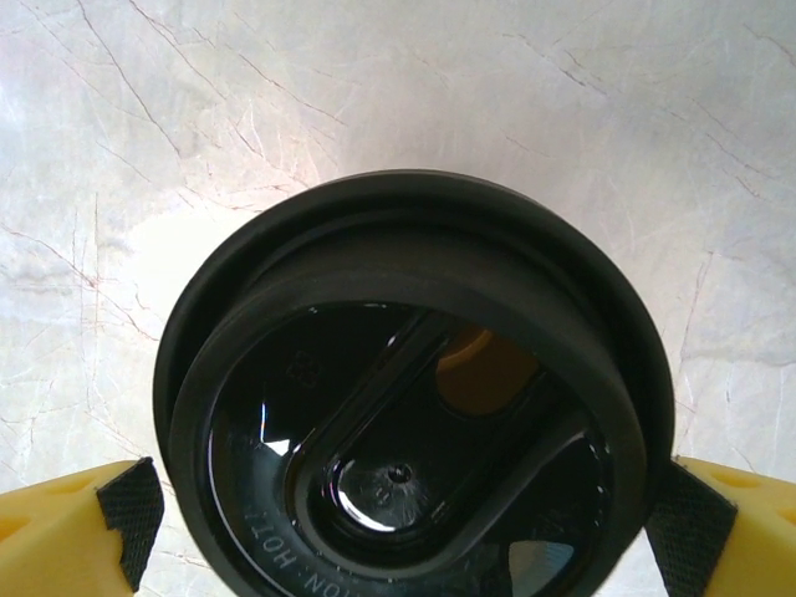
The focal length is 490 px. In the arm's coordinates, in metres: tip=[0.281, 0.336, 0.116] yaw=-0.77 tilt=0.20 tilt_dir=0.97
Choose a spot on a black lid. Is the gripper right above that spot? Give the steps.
Black lid: pixel (411, 412)
Where the gripper would land: (400, 484)
Gap right in the picture ≈ 0.002 m
Gap up in the picture ≈ 0.021 m
Picture right, in the arm's axes = (cos(yaw), sin(yaw)) = (cos(-0.77), sin(-0.77)) = (0.718, -0.696)
Picture up, in the arm's axes = (-sin(yaw), cos(yaw)) = (0.696, 0.718)
Move = gap right * picture right + gap up * picture up = 0.002 * (0.718, -0.696) + 0.021 * (0.696, 0.718) = (0.016, 0.014) m
Goal = tip + move = (0.281, 0.336) + (0.016, 0.014) = (0.297, 0.350) m
Length of the move = sqrt(0.016^2 + 0.014^2) = 0.021 m
Lined up (within 0.02 m)? 0.021 >= 0.02, so no
